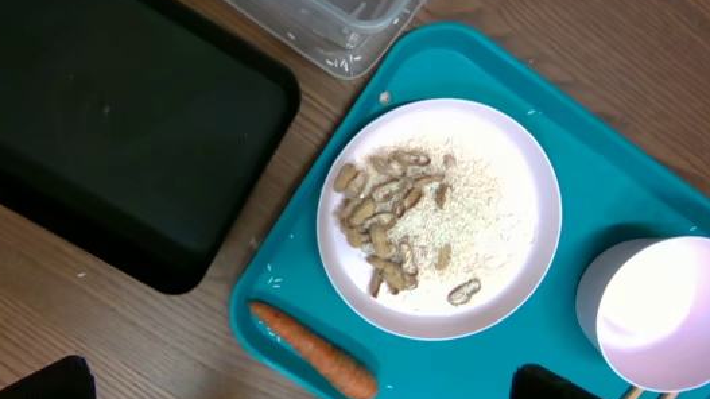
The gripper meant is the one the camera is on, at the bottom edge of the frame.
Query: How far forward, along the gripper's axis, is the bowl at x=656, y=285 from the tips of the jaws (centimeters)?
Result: 22.3 centimeters
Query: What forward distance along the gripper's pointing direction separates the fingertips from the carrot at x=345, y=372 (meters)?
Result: 0.192 meters
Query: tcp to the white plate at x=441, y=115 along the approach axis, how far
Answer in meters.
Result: 0.266 meters
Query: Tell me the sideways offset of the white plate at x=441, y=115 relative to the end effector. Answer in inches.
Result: 4.1 inches right
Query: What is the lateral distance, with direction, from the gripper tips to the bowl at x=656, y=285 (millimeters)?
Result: 285 millimeters right
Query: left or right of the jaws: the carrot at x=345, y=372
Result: right
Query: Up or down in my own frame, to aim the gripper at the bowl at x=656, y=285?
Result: down
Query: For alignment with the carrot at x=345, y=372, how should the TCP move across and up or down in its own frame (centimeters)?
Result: 3.3 centimeters right, 18.7 centimeters down
